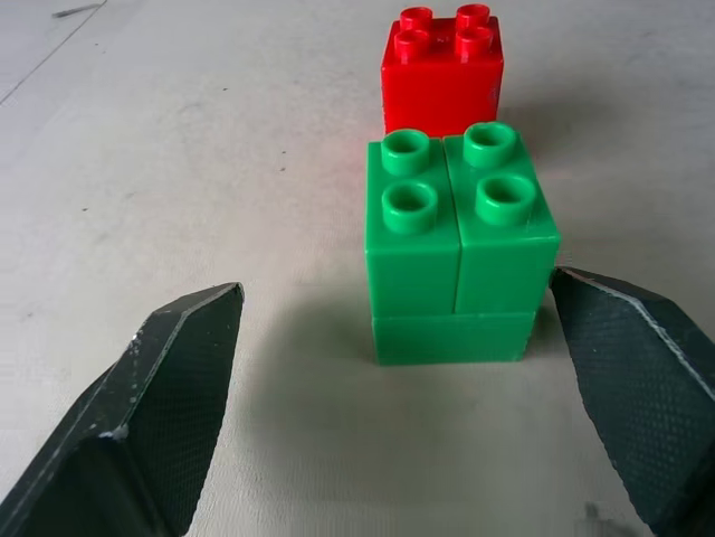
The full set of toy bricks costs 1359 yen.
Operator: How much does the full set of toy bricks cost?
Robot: 1359 yen
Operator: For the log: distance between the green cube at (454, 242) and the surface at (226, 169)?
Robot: 0.107 m.
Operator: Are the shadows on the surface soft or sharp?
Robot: Soft
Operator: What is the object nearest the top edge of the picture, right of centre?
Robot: It is a red toy building brick with four round studs on top.
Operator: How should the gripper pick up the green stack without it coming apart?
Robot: Squeeze its sides gently and lift straight up
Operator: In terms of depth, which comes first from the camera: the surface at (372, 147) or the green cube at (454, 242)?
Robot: The green cube at (454, 242).
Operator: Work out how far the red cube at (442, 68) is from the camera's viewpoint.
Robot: 0.116 m.
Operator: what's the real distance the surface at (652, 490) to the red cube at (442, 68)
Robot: 0.102 m.
